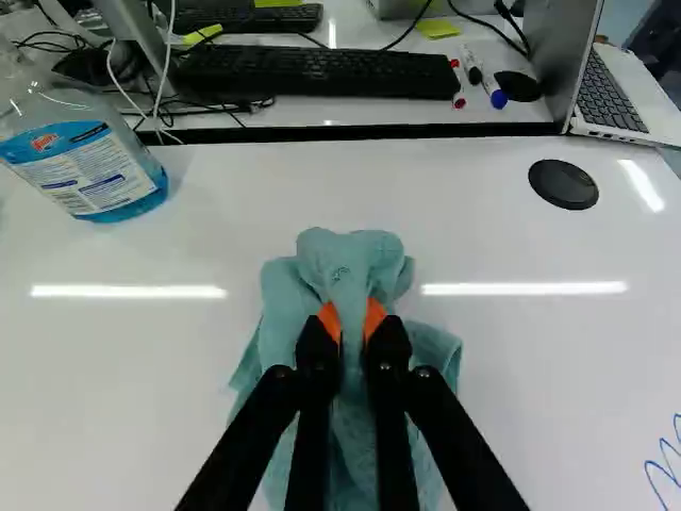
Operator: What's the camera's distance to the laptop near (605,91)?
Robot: 406 mm.
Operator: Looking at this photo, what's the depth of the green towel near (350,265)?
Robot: 151 mm.
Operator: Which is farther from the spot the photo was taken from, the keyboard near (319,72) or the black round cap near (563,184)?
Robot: The keyboard.
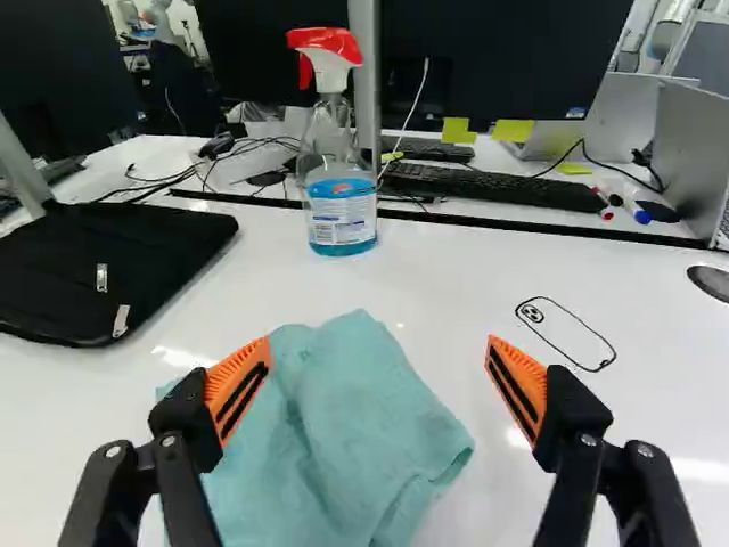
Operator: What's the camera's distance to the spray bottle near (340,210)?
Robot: 372 mm.
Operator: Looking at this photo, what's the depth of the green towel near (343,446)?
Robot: 192 mm.
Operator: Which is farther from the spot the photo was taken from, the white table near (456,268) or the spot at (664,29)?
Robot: The spot at (664,29).
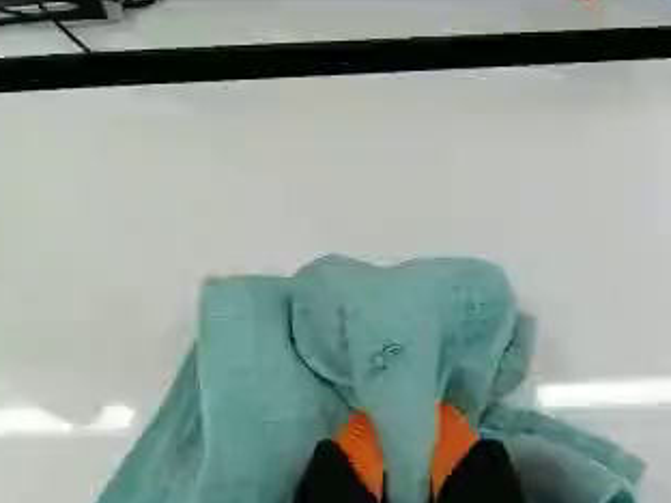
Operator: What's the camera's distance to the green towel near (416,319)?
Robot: 163 mm.
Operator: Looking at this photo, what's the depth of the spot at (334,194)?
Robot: 284 mm.
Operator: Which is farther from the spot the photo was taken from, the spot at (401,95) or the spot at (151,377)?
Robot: The spot at (401,95).
